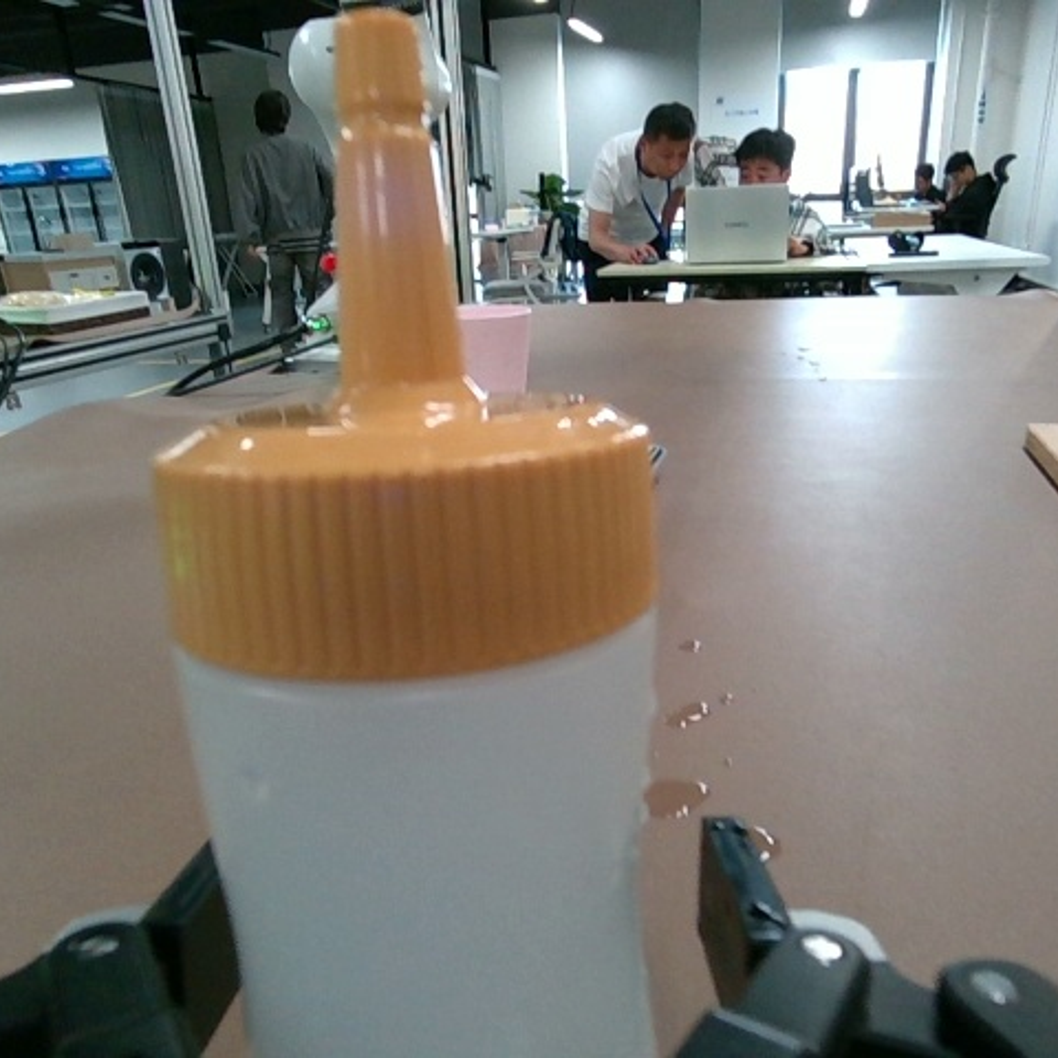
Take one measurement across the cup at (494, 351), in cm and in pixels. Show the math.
Real size ≈ 5.3 cm
Edge pixels: (494, 305), (494, 391)
Size in the image = 391 − 305 = 86 px
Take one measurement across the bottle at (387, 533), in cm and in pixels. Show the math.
Real size ≈ 5.7 cm
Edge pixels: (162, 533), (651, 533)
Size in the image = 651 − 162 = 489 px
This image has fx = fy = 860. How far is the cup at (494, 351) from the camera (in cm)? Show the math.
Depth = focal length × real size ÷ size in the image = 860 × 5.3 ÷ 86 = 53.0 cm
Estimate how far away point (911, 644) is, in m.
0.369
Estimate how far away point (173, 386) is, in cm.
99.7
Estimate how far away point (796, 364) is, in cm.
99.5
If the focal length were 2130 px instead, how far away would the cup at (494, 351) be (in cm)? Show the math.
Depth = focal length × real size ÷ size in the image = 2130 × 5.3 ÷ 86 = 131.3 cm
